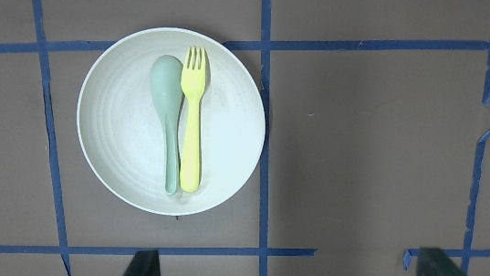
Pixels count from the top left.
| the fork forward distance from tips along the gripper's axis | 0.307 m. |
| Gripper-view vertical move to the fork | Up. |
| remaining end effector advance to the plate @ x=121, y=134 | 0.317 m. |
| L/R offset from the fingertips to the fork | Left by 0.088 m. |
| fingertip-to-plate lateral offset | Left by 0.168 m. |
